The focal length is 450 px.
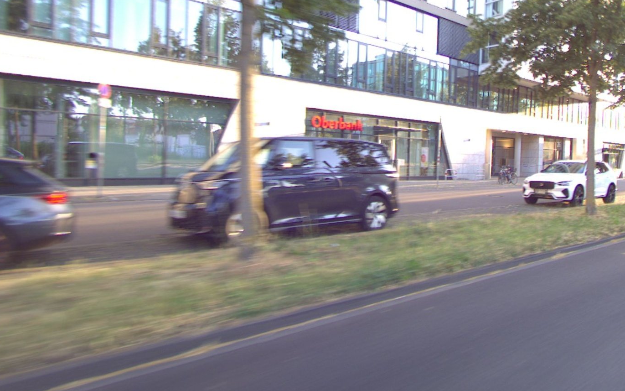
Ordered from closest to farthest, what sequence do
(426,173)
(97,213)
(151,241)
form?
(151,241) < (97,213) < (426,173)

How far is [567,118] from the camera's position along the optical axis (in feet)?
122

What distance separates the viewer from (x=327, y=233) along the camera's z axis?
893 centimetres

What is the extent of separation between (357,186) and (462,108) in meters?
21.8

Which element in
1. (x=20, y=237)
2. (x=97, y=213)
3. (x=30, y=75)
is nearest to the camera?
(x=20, y=237)

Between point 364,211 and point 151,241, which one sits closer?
point 151,241

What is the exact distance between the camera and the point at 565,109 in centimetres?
3686

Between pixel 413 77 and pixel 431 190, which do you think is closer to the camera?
pixel 431 190

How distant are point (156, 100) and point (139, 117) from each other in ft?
3.06

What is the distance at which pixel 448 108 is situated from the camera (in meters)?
27.5

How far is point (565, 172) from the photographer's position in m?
16.2

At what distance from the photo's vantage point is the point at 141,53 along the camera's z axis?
56.9 feet

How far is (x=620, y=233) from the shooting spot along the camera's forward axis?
8.86 meters

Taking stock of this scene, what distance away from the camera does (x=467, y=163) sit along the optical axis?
2897cm

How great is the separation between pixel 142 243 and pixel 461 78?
93.5 feet

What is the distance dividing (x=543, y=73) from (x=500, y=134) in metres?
24.4

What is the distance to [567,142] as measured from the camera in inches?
1485

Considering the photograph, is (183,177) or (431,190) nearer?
(183,177)

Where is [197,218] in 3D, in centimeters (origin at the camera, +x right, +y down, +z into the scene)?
(-180, 34, 737)

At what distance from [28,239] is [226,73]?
1404 cm

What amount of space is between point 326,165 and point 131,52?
11922 mm

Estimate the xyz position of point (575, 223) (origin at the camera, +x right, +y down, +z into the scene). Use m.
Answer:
(5.84, 0.61, 9.62)

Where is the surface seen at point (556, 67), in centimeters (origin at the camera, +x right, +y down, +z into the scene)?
(664, -333, 1159)
